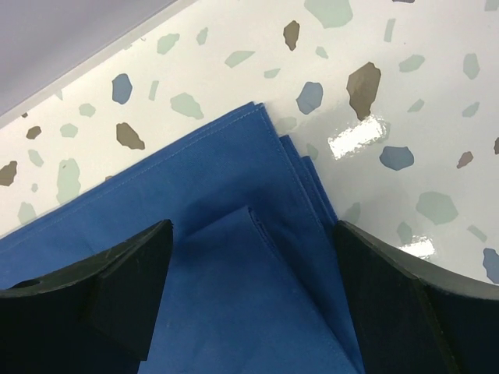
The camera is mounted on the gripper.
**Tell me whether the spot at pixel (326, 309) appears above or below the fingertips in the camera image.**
Below

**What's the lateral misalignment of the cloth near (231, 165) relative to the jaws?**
Left by 0.011m

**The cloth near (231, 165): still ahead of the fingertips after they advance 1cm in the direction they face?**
Yes

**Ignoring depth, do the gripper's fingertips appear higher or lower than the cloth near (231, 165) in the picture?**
Lower

